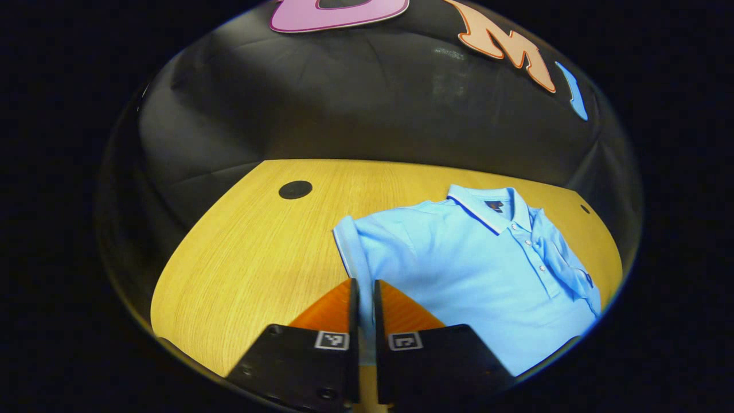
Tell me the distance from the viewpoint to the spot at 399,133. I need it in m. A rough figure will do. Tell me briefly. About 0.32 meters from the camera.
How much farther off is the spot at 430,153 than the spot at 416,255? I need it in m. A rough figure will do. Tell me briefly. Something like 0.17 meters.
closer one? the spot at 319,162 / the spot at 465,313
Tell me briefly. The spot at 465,313 is closer to the camera.
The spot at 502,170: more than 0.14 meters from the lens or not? yes
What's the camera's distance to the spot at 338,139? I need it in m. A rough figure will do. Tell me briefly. The camera is 0.33 meters from the spot at 338,139.
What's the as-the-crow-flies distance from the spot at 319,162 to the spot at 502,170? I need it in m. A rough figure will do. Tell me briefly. About 0.43 meters apart.
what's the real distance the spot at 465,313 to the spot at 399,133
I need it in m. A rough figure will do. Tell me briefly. 0.34 meters
